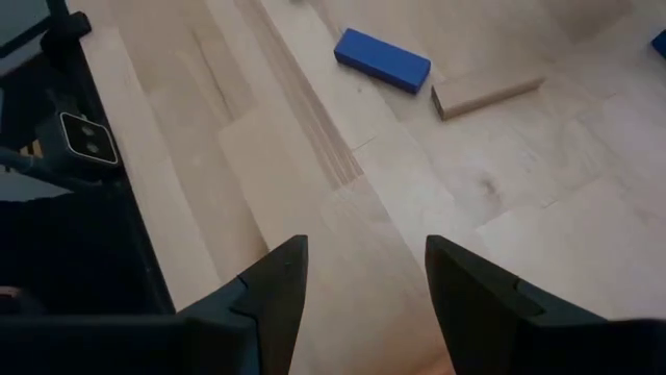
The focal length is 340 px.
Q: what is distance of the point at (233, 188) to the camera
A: The depth is 11in.
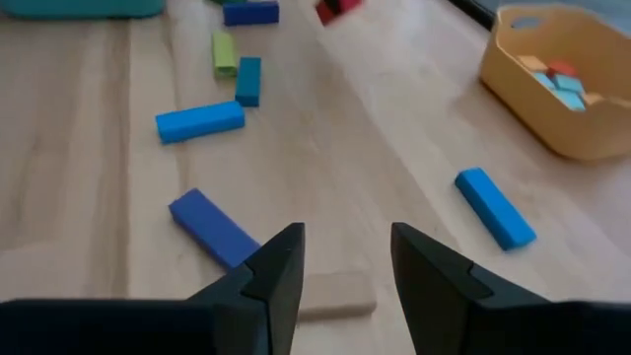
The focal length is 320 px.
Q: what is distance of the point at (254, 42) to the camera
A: The depth is 16in.
